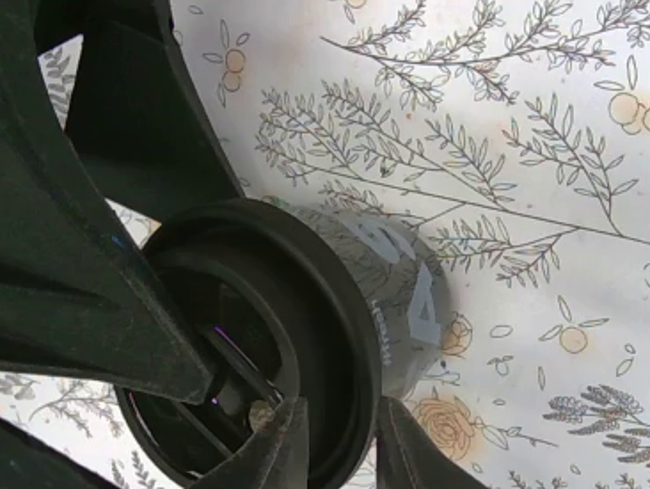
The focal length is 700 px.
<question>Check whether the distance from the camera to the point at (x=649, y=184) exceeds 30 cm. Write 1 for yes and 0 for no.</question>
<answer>0</answer>
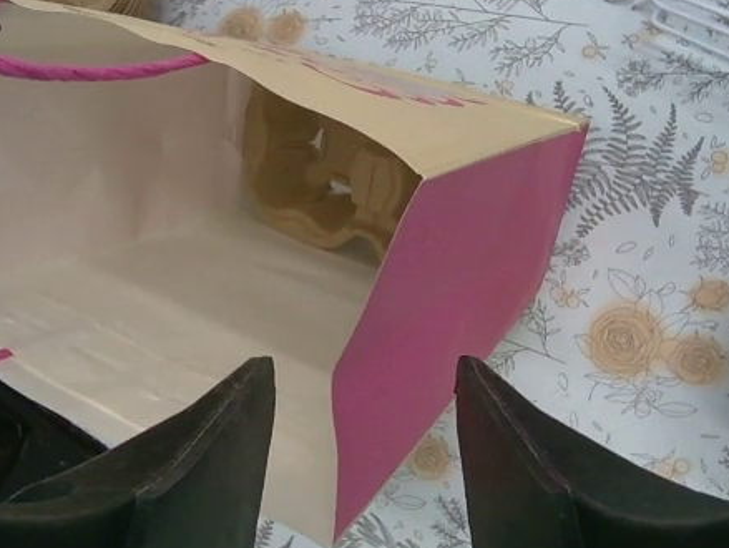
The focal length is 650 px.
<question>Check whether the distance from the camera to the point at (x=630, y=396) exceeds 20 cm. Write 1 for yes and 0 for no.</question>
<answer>1</answer>
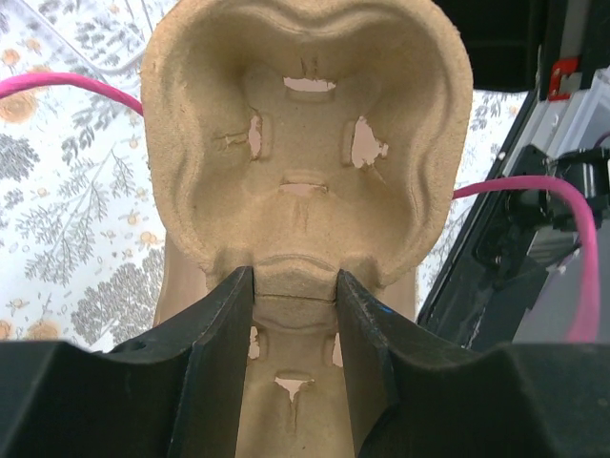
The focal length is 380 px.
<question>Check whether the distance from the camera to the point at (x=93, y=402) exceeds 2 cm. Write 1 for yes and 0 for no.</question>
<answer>1</answer>
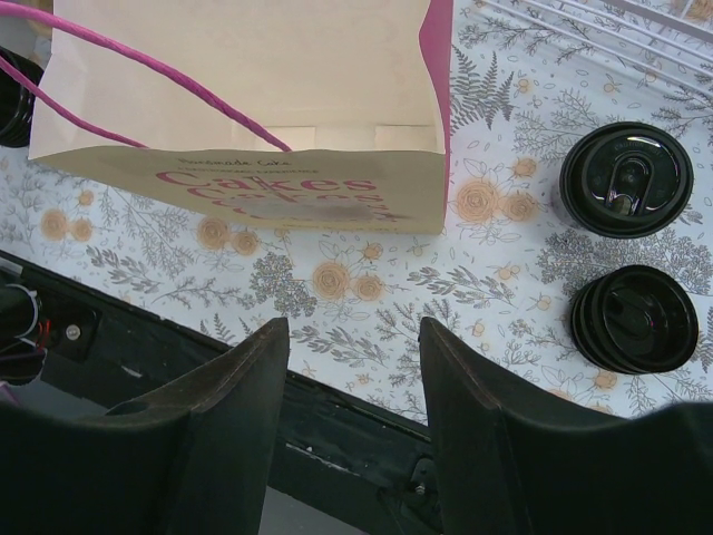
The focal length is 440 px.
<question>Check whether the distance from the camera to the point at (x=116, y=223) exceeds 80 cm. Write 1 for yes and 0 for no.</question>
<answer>0</answer>
